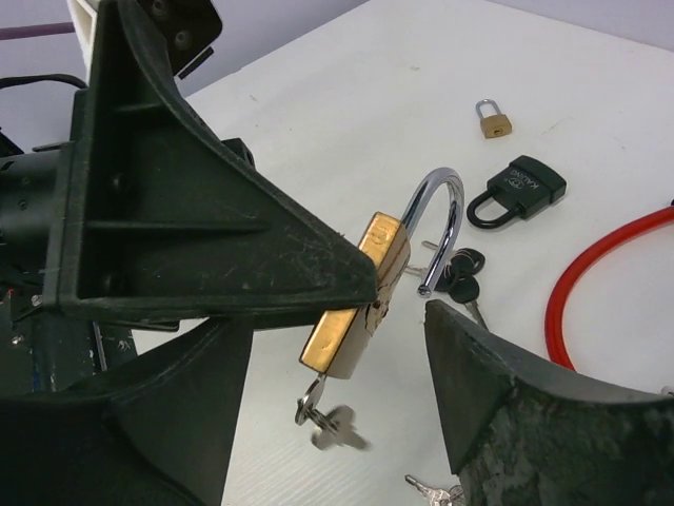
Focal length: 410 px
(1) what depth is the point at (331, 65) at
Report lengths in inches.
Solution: Approximately 26.4 in.
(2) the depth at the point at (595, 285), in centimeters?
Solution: Roughly 33.4 cm.
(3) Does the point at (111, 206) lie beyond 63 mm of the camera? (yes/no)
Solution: Yes
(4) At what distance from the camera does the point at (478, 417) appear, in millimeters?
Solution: That's 91 mm.
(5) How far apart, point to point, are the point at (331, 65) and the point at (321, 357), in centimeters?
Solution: About 65.1 cm apart.
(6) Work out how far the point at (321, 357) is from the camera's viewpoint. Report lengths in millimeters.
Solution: 114 mm or so.
